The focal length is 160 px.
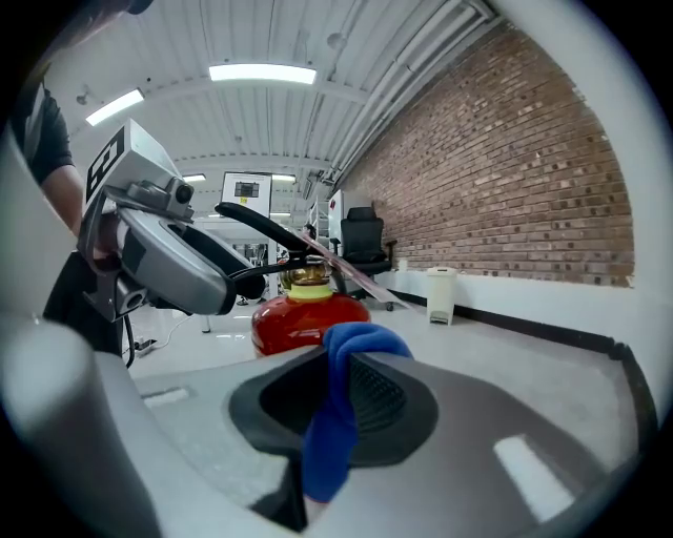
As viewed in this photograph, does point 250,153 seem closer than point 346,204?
No

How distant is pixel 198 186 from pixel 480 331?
6.35 meters

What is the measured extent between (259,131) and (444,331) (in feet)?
12.62

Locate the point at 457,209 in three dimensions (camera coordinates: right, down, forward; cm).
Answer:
(103.5, -51.6, 113.2)

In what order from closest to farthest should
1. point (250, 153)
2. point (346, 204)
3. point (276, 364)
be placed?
point (276, 364), point (346, 204), point (250, 153)

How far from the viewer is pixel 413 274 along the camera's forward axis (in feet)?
5.51

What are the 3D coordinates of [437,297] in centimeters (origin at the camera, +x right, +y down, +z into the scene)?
(69.6, 19.9, 99.0)

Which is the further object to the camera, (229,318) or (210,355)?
(229,318)

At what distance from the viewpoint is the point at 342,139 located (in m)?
2.60

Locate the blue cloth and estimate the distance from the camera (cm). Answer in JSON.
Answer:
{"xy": [362, 339], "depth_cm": 9.7}

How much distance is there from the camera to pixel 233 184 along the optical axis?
1.09 meters

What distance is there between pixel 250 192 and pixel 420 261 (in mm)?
1765

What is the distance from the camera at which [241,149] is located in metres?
2.56

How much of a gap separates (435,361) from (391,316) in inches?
25.81

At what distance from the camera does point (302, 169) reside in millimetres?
3611

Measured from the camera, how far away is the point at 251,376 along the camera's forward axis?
0.197 ft

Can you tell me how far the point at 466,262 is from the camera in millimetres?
1097

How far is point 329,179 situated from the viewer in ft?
11.57
